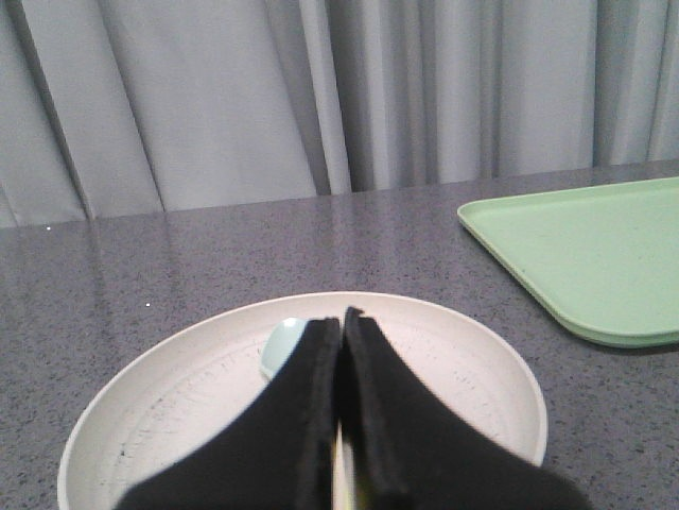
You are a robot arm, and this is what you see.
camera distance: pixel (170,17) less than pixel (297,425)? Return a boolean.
false
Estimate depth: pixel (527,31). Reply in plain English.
I'd estimate 606 mm.
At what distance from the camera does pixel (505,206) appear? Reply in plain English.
Around 518 mm.
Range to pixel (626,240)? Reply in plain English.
Depth: 418 mm.
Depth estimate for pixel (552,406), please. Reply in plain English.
I'd estimate 249 mm.
